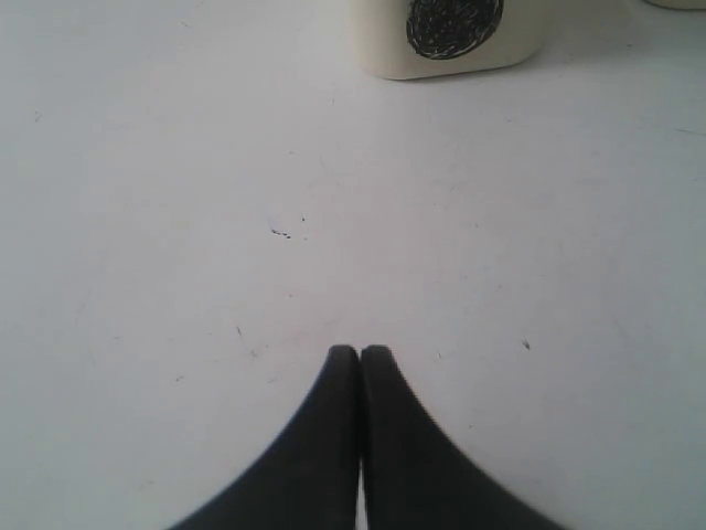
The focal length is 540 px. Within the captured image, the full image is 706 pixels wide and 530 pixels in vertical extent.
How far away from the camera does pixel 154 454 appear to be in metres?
0.245

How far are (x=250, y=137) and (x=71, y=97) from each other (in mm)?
152

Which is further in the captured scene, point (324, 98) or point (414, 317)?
point (324, 98)

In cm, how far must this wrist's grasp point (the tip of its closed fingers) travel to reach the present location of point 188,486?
15.4

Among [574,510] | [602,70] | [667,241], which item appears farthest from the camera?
[602,70]

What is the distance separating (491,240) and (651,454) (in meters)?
0.126

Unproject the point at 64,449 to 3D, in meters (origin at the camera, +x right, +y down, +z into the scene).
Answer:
(-0.130, 0.095, 0.249)

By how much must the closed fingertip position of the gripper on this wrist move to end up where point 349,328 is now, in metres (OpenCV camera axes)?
(-0.003, 0.013, 0.157)

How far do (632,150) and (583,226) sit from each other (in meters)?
0.071

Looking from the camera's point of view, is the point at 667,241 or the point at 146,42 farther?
the point at 146,42

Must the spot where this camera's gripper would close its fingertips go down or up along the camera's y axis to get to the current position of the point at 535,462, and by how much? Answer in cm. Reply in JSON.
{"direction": "down", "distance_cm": 6.1}

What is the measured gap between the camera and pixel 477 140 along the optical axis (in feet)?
1.149

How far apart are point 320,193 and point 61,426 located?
18.2 centimetres

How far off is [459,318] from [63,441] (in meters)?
0.196

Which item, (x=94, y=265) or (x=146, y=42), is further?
(x=146, y=42)

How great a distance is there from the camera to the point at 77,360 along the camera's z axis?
0.279 meters

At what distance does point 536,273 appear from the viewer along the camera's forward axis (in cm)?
28.8

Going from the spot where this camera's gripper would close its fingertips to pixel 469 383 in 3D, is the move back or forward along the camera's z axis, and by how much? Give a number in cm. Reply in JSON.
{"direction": "forward", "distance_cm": 13.4}

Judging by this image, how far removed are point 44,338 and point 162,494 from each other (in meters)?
0.113

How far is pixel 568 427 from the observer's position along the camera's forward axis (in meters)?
0.238

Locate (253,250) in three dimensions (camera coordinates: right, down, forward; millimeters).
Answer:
(-56, 6, 313)

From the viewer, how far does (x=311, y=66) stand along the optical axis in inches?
16.22

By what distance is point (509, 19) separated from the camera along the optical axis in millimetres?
332

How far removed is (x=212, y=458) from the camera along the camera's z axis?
9.51 inches

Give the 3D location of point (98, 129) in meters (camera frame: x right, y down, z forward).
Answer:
(-0.178, -0.078, 0.387)

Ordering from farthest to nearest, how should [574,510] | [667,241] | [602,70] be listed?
[602,70]
[667,241]
[574,510]

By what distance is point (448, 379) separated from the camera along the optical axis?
10.04 inches
